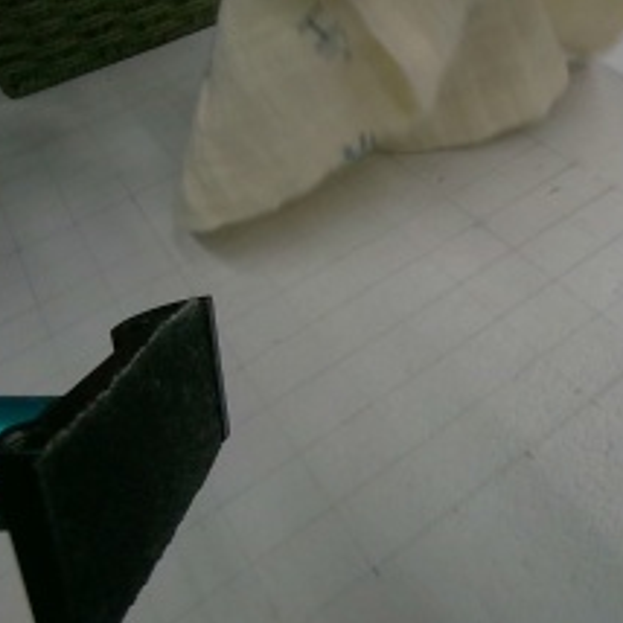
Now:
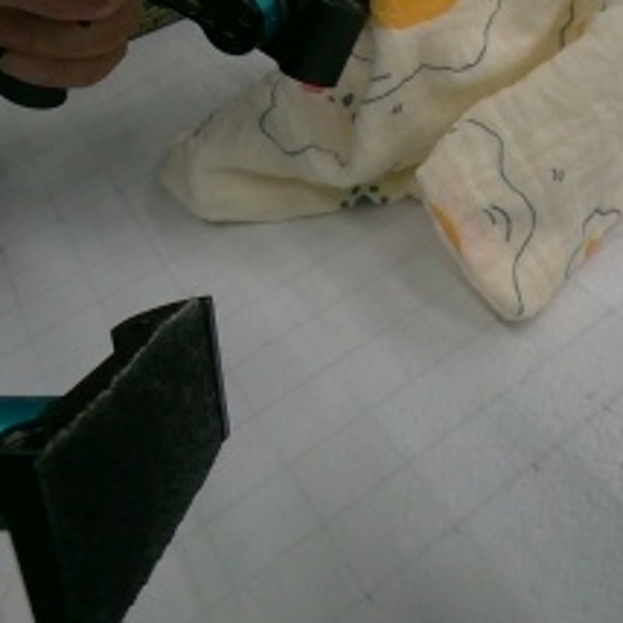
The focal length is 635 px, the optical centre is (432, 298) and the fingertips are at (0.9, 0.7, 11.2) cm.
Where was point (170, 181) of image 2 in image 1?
[182, 190]
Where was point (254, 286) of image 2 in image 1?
[263, 288]
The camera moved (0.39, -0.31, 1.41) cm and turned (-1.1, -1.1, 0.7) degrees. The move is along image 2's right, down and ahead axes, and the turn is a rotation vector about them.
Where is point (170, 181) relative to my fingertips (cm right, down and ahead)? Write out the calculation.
In image 1: (182, 190)
Lens distortion: small
Corrected for the turn = (182, 190) rotated by (1.1, 1.1, -0.7) degrees = (194, 181)
Disparity in x = 194 - 170 = 24 px
Pixels from centre = 194 - 432 = -238 px
Depth = (focal length · move right - pixels from centre · move ahead) / disparity = (635 · 0.39 - (-238) · 1.41) / 24 = (247.65 - (-335.58)) / 24 = 583.23 / 24 = 24.3 cm
Right of the camera = (x - centre x) · depth / focal length = (170 - 432) · 24.3 / 635 = -10.0 cm
Down from the camera = (y - centre y) · depth / focal length = (181 - 298) · 24.3 / 635 = -4.5 cm
From the fingertips = (right, down, depth) - fingertips = (-10.0, -4.5, 24.3) - (0.9, 0.7, 11.2) = (-10.9, -5.2, 13.1) cm
Between the fingers? no
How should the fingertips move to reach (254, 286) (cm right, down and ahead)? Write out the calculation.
In image 1: (263, 288)
Lens distortion: small
Corrected for the turn = (263, 288) rotated by (1.1, 1.1, -0.7) degrees = (276, 278)
Disparity in x = 276 - 254 = 22 px
Pixels from centre = 276 - 432 = -156 px
Depth = (focal length · move right - pixels from centre · move ahead) / disparity = (635 · 0.39 - (-156) · 1.41) / 22 = (247.65 - (-219.96)) / 22 = 467.61 / 22 = 21.3 cm
Right of the camera = (x - centre x) · depth / focal length = (254 - 432) · 21.3 / 635 = -6.0 cm
Down from the camera = (y - centre y) · depth / focal length = (286 - 298) · 21.3 / 635 = -0.4 cm
From the fingertips = (right, down, depth) - fingertips = (-6.0, -0.4, 21.3) - (0.9, 0.7, 11.2) = (-6.9, -1.1, 10.1) cm
Between the fingers? no
